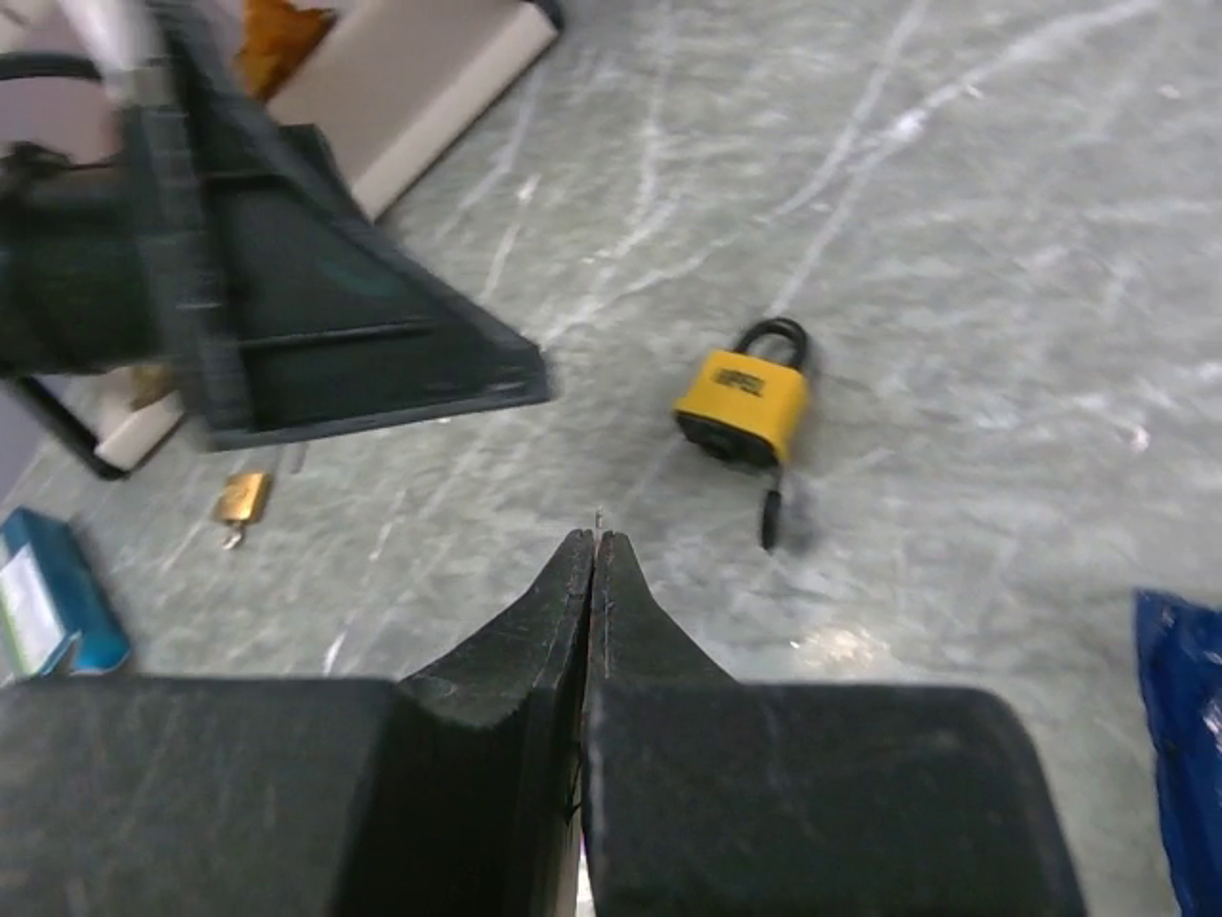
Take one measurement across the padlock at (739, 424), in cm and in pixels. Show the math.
Real size ≈ 5.0 cm
Edge pixels: (674, 409), (791, 437)
Size in the image = sqrt((791 - 674)^2 + (437 - 409)^2) = 120 px
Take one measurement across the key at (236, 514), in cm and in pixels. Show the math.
Real size ≈ 5.3 cm
Edge pixels: (223, 545), (256, 472)
Size in the image = sqrt((256 - 223)^2 + (545 - 472)^2) = 80 px
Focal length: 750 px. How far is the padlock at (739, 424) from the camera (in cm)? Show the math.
Distance = focal length * real size / size in the image = 750 * 5.0 / 120 = 31.2 cm
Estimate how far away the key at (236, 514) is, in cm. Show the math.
Distance = focal length * real size / size in the image = 750 * 5.3 / 80 = 49.7 cm
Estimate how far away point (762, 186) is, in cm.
38.4
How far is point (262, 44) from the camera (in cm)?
66.6
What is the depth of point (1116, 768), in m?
0.22
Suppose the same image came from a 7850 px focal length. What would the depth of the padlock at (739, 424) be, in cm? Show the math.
Distance = focal length * real size / size in the image = 7850 * 5.0 / 120 = 327.1 cm
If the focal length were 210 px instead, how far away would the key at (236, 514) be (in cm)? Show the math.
Distance = focal length * real size / size in the image = 210 * 5.3 / 80 = 13.9 cm
